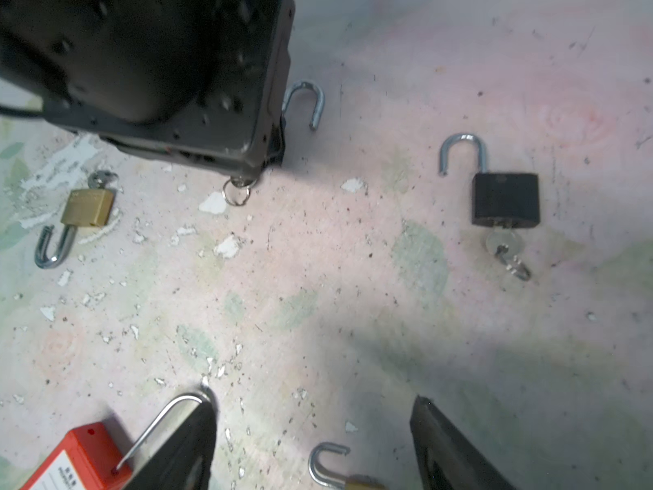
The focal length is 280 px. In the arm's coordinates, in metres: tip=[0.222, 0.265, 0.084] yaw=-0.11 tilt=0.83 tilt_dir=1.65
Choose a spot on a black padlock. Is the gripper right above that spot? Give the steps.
Black padlock: pixel (505, 194)
Where the gripper would land: (329, 394)
Gap right in the image ≈ 0.106 m
Gap up in the image ≈ 0.098 m
Image right, in the arm's axes = (cos(yaw), sin(yaw)) = (cos(-0.11), sin(-0.11)) = (0.994, -0.110)
Image up, in the arm's axes = (-sin(yaw), cos(yaw)) = (0.110, 0.994)
Move = gap right × image right + gap up × image up = 0.106 × (0.994, -0.110) + 0.098 × (0.110, 0.994) = (0.116, 0.086) m
Target = tip + move = (0.222, 0.265) + (0.116, 0.086) = (0.338, 0.351) m
Distance to move = √(0.116² + 0.086²) = 0.144 m
Lined up (within 0.02 m)? 0.144 ≥ 0.02, so no
